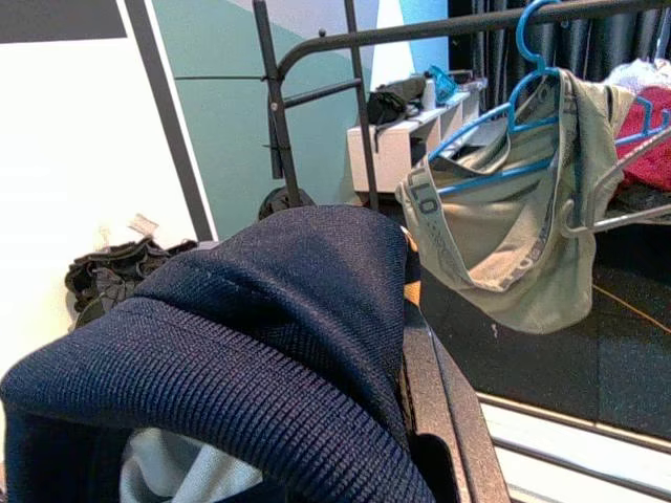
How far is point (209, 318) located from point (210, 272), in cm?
Just about 0.7 centimetres.
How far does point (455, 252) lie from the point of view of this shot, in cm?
Looks like 46.1 centimetres.
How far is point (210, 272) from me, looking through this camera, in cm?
7.0 centimetres from the camera.
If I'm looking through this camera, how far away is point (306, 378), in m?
Roughly 0.062 metres from the viewpoint.
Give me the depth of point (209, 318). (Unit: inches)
That's 2.7 inches.
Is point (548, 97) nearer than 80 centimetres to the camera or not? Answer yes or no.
yes
